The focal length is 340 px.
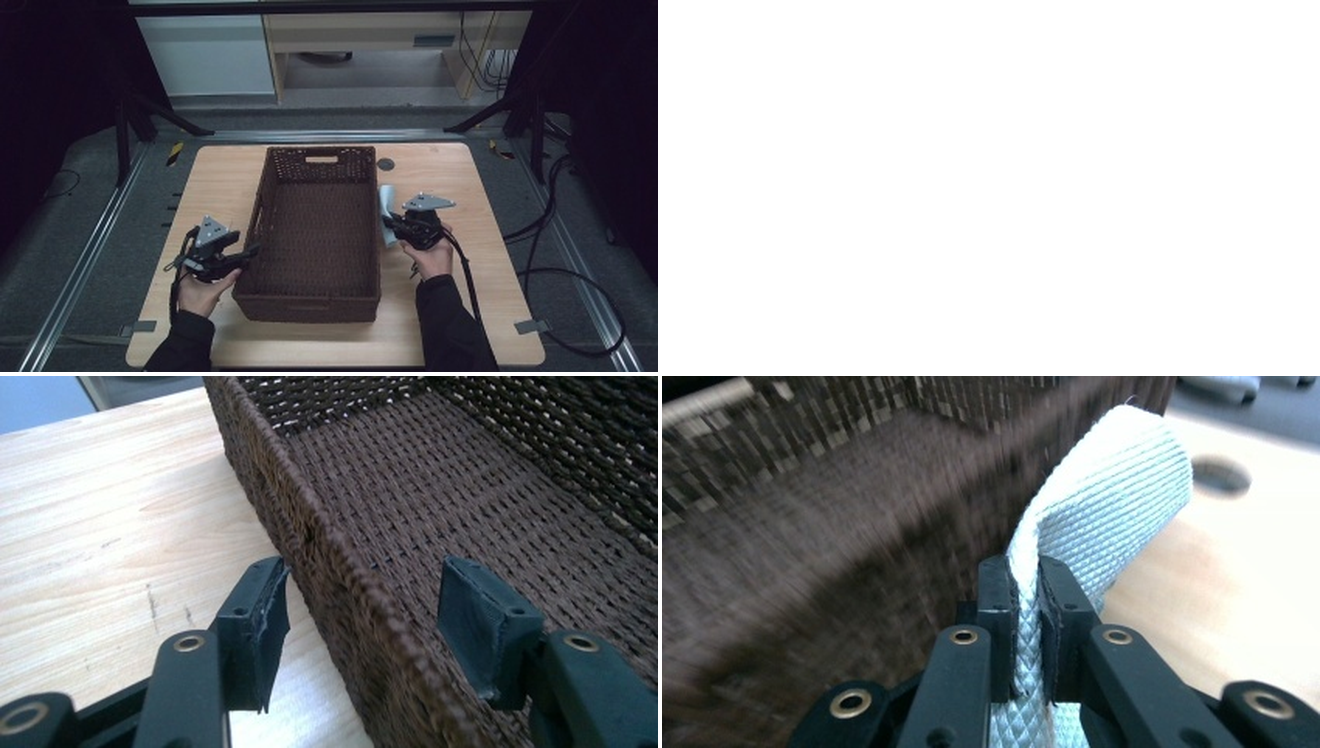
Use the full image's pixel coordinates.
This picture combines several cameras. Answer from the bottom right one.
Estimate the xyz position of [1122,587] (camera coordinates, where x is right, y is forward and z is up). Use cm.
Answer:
(8.3, 21.2, -1.6)

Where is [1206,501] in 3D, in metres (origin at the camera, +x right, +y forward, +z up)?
(0.167, 0.260, 0.046)

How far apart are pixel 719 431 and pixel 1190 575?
0.345m

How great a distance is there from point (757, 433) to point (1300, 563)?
0.401 m

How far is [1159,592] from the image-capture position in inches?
8.22

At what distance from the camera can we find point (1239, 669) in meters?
0.176

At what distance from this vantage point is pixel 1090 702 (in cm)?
7.0

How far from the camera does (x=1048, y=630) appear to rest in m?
0.081

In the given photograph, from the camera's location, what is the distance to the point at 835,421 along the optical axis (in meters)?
0.299

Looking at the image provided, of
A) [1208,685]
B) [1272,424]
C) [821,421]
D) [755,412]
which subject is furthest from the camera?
[1272,424]

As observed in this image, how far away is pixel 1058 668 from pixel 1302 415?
1940mm

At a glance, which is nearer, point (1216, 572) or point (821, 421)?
point (1216, 572)

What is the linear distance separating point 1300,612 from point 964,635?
225 millimetres

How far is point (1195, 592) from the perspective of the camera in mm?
208

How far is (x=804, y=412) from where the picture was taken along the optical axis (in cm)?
27.8

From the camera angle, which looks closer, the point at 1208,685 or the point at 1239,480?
the point at 1208,685

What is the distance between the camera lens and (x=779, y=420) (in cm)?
26.8
